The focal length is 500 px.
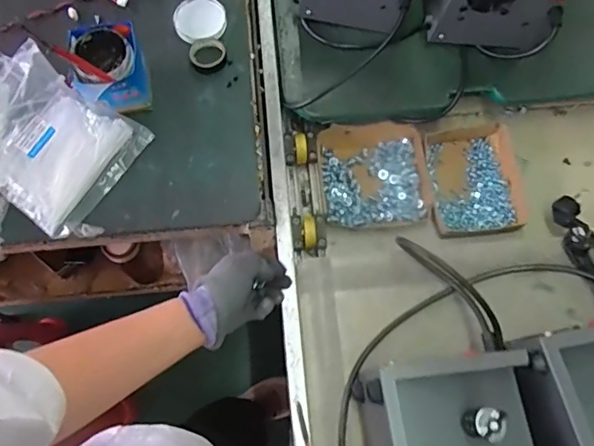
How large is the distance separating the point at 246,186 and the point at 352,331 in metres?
0.26

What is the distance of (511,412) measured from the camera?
0.56m

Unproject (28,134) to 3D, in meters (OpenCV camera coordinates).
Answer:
(-0.395, -0.131, 0.712)

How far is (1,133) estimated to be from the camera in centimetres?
72.2

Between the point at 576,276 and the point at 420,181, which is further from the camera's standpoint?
the point at 420,181

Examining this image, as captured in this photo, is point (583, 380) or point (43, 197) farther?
point (43, 197)

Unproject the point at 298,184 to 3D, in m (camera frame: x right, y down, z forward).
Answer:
(0.002, -0.063, 0.801)

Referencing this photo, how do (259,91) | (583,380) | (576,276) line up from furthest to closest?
(259,91) > (576,276) > (583,380)

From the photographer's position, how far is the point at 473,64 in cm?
81.8

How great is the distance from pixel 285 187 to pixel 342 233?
4.88 inches

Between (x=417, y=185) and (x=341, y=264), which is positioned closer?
(x=341, y=264)

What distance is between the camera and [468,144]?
2.751 ft

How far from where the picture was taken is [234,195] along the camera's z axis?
74.1 cm

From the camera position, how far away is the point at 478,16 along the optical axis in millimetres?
739

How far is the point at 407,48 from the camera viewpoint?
785 millimetres

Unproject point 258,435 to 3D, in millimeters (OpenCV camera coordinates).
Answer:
(-88, 469, 1121)

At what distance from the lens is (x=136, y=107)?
2.473ft

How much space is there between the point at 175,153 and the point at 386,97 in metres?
0.36

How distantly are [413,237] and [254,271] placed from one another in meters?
0.33

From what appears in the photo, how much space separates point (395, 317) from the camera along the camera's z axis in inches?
27.12

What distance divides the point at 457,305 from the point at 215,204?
1.216 ft

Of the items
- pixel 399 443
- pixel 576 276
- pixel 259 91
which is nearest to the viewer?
pixel 399 443

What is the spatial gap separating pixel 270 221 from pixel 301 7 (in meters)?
0.36
